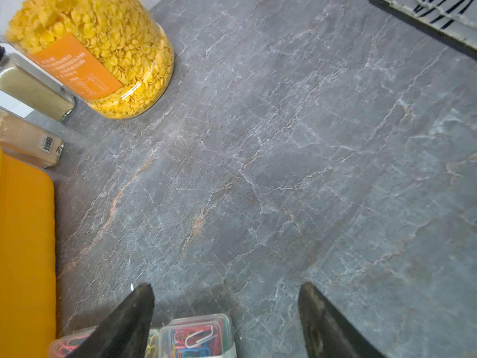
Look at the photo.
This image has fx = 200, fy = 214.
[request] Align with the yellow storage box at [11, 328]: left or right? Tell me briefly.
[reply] That's left.
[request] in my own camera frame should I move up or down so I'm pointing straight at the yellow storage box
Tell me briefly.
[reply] Go down to aim at the yellow storage box.
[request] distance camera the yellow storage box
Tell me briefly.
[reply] About 16.6 centimeters.
